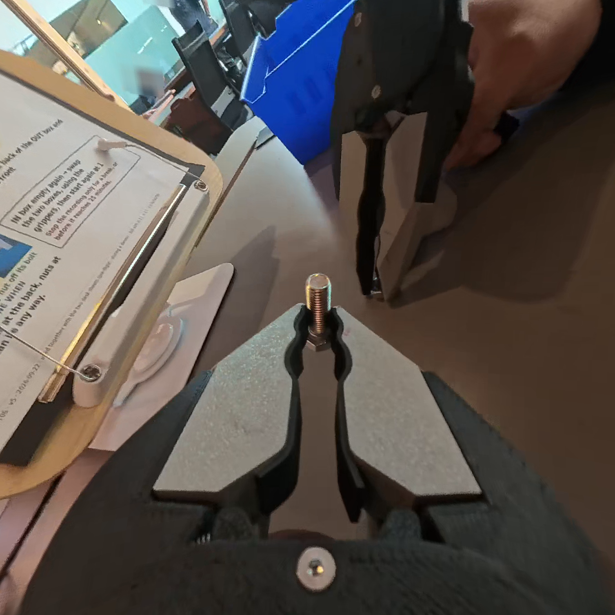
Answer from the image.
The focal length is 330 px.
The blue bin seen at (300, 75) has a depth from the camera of 37 centimetres.
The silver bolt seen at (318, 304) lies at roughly 13 centimetres from the camera.
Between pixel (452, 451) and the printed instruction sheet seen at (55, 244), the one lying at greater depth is the printed instruction sheet seen at (55, 244).
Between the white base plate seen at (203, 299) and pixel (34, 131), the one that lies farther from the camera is the white base plate seen at (203, 299).
